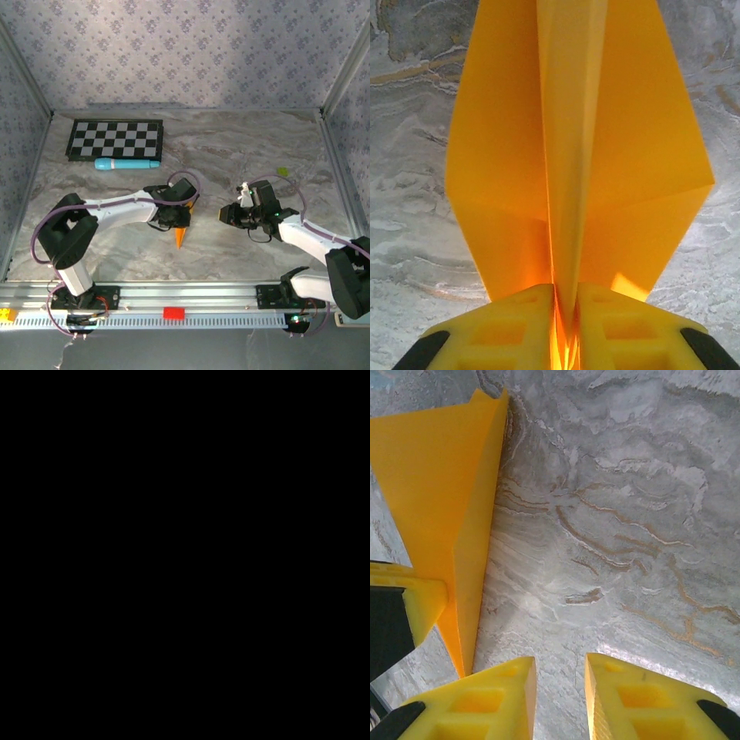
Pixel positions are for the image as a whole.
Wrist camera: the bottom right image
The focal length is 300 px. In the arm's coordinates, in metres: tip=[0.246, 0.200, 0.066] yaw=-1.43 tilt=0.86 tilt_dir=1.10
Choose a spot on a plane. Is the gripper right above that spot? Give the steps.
Plane: at (437, 485)
Spot straight below the gripper: (643, 635)
Offset right in the image ~ -0.112 m
Offset up in the image ~ 0.079 m
Image right, in the arm's axes = (cos(yaw), sin(yaw)) = (cos(-1.43), sin(-1.43)) = (0.140, -0.990)
Image up, in the arm's axes = (-sin(yaw), cos(yaw)) = (0.990, 0.140)
Move = offset right * image right + offset up * image up = -0.112 * (0.140, -0.990) + 0.079 * (0.990, 0.140) = (0.063, 0.122) m
Goal = tip + move = (0.246, 0.200) + (0.063, 0.122) = (0.309, 0.322) m
Distance to move = sqrt(0.063**2 + 0.122**2) = 0.137 m
Lined up (within 0.02 m)? 0.137 >= 0.02, so no
